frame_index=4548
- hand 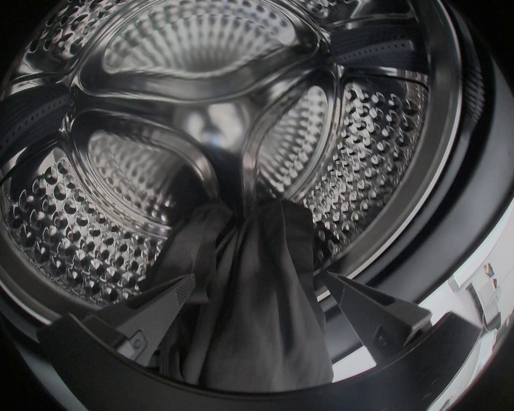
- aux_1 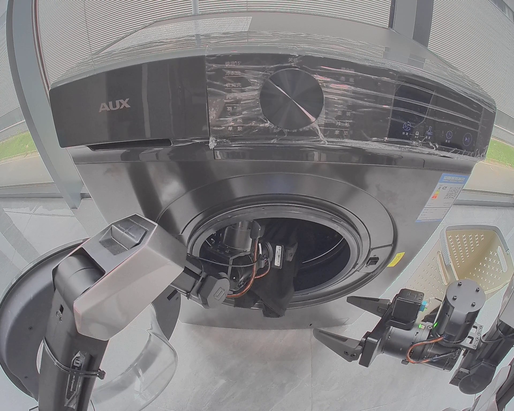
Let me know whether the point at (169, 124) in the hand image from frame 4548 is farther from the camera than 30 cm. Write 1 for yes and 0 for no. 0
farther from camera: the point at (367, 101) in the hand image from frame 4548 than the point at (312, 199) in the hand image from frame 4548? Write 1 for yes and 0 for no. 0
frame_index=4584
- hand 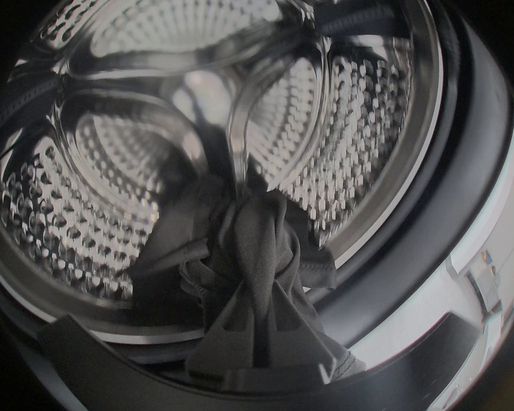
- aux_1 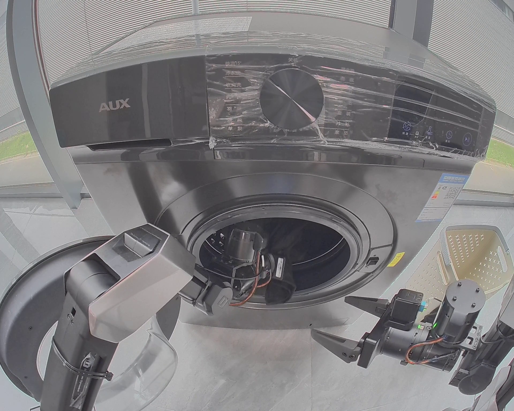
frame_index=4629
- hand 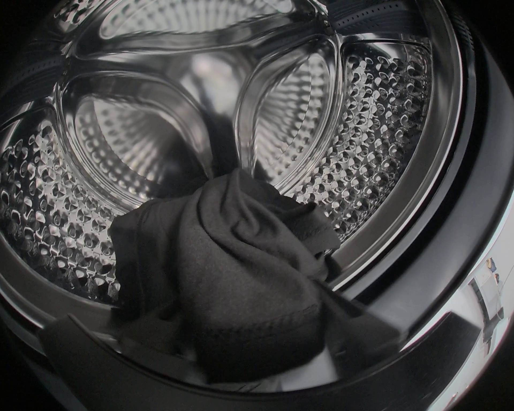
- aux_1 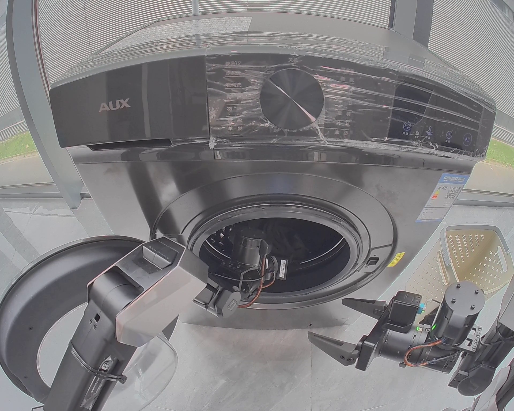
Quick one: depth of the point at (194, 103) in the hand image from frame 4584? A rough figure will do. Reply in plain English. About 15 cm.
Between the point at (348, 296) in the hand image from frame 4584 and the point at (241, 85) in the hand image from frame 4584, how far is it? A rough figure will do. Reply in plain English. Estimated: 29 cm.
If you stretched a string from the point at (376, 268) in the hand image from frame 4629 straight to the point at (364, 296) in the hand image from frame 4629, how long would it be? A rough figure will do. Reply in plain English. Straight line: 3 cm.
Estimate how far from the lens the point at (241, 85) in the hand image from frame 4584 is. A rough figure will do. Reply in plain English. The depth is 15 cm.
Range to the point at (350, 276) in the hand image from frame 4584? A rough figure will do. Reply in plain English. Approximately 12 cm.
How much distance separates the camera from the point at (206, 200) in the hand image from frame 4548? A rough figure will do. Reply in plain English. Roughly 24 cm.
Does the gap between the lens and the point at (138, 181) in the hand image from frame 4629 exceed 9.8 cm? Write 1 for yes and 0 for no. 1
